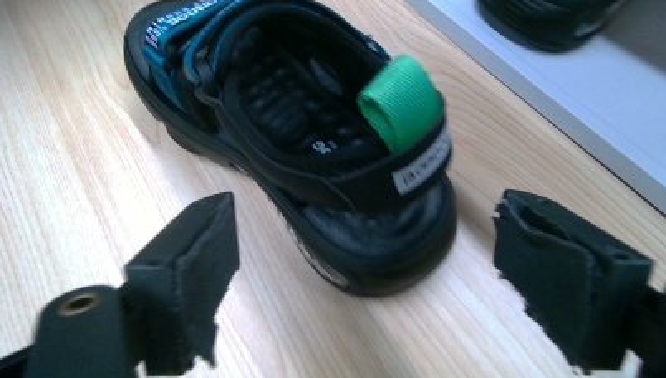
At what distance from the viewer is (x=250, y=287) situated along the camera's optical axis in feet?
0.54

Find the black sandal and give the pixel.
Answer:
(294, 128)

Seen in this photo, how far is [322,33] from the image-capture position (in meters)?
0.13

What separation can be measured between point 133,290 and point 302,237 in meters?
0.09

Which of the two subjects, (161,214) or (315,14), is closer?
(315,14)

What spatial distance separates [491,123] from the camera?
19.5cm

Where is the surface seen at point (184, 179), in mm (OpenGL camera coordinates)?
(-77, 5, -187)

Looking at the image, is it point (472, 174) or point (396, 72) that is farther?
point (472, 174)

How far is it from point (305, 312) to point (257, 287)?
0.080ft

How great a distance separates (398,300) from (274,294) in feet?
0.18

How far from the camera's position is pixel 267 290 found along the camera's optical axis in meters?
0.16

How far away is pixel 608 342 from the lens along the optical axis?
2.52 inches

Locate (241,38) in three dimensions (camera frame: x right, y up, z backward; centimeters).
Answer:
(-3.0, 4.8, -11.5)

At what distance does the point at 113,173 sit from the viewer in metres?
0.19

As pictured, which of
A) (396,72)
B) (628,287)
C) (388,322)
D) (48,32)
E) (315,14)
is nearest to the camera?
(628,287)

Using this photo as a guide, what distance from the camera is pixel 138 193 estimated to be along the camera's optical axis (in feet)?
0.60

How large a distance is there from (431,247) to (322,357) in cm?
6.4

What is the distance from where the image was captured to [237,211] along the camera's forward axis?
0.18 meters
